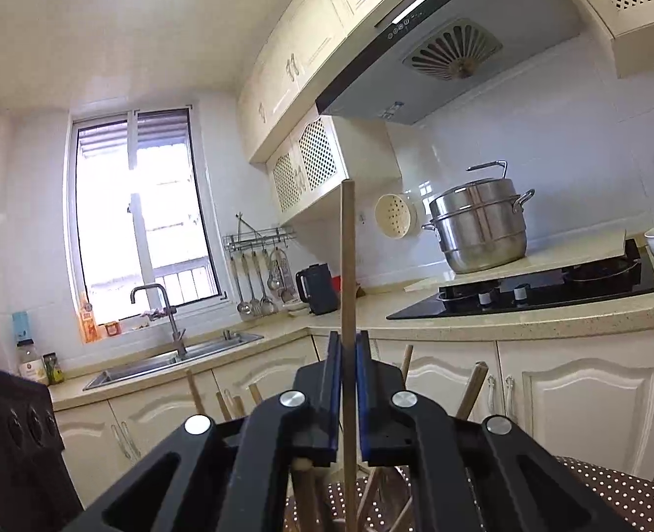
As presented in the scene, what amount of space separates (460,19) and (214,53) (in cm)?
141.4

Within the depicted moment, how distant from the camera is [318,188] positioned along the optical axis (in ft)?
4.733

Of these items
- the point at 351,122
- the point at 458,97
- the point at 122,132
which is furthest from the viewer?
the point at 122,132

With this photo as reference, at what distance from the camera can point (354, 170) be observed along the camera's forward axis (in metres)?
1.253

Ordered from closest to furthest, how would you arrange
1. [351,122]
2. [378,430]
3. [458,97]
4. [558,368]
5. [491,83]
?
1. [378,430]
2. [558,368]
3. [491,83]
4. [458,97]
5. [351,122]

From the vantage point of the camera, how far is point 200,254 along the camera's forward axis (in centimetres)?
171.7

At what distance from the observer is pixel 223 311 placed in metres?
1.617

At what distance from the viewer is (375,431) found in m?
0.069

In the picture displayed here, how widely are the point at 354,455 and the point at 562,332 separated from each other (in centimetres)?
50.9

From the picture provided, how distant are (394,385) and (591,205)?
1.057m

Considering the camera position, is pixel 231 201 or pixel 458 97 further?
pixel 231 201

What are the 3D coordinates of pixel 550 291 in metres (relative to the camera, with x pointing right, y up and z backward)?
(0.527, -0.063, -0.580)

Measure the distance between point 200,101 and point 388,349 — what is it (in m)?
1.906

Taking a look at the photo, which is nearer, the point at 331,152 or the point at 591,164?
the point at 591,164

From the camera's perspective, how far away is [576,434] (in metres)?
0.388

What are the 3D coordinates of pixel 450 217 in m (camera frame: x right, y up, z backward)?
(0.349, 0.137, -0.807)

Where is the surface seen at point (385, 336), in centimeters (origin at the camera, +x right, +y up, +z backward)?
(16.3, -20.2, -84.1)

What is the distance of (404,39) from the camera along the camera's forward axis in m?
0.643

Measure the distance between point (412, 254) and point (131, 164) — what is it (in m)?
1.724

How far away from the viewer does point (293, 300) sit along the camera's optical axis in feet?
5.686

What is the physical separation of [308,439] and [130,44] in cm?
184.3

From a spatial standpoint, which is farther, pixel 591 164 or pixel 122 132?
pixel 122 132

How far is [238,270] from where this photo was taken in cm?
169.8
